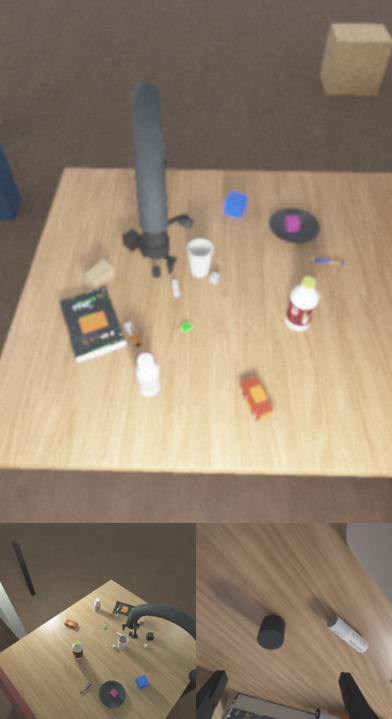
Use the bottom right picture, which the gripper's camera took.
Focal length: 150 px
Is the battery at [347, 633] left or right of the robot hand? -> right
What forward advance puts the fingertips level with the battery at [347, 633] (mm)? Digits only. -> 44
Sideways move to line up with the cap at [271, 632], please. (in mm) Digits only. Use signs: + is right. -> -12
